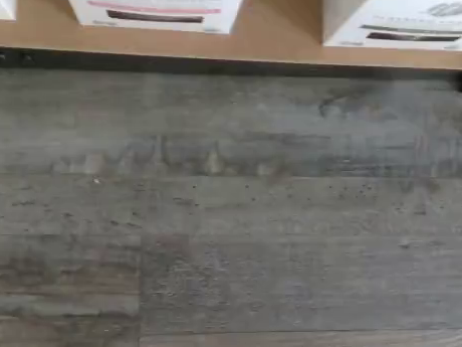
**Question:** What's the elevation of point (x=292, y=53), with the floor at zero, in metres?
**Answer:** 0.070 m

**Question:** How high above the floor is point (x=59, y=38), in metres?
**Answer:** 0.068 m

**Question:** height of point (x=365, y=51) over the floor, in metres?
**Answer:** 0.074 m

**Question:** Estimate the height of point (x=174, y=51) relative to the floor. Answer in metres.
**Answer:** 0.067 m

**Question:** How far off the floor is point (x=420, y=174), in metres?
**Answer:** 0.000 m

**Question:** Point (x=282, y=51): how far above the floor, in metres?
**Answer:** 0.069 m

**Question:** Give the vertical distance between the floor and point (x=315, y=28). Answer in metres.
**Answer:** 0.071 m

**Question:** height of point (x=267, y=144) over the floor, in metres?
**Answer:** 0.000 m

